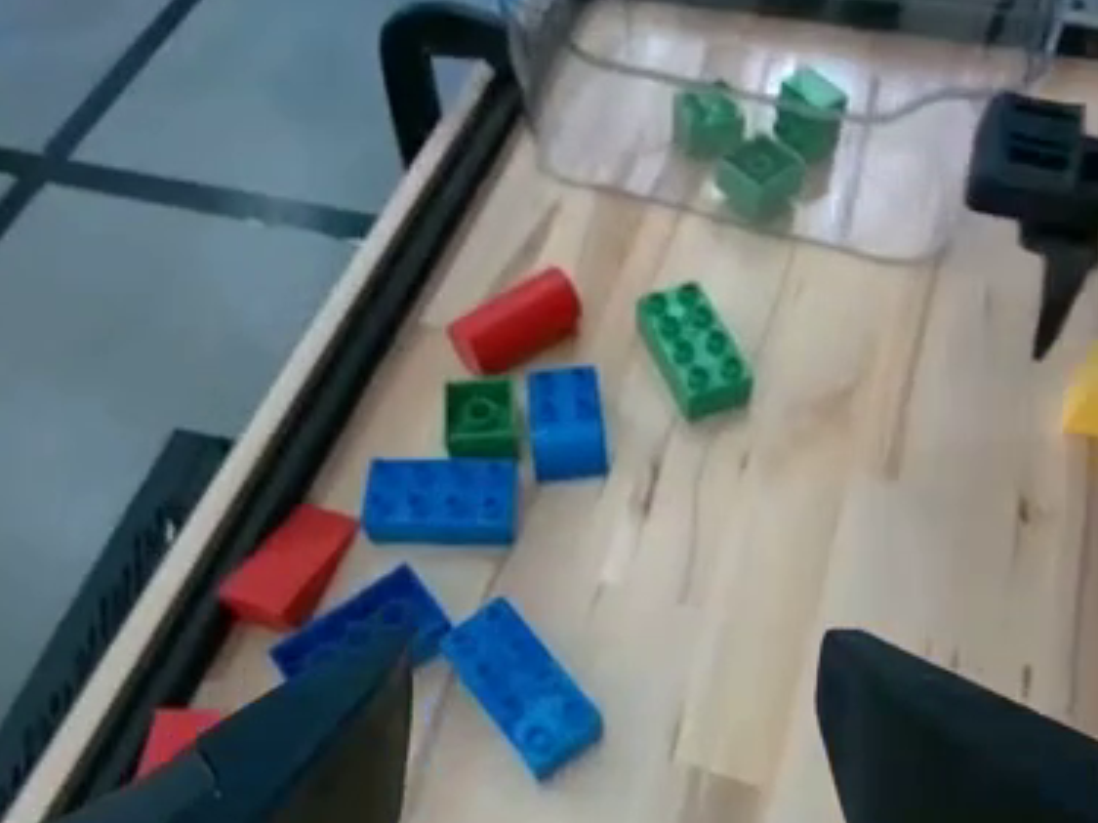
the green block near (683, 332) real width (centimetres) ... 3.5
depth to the green block near (683, 332) (centimetres) ... 43.9
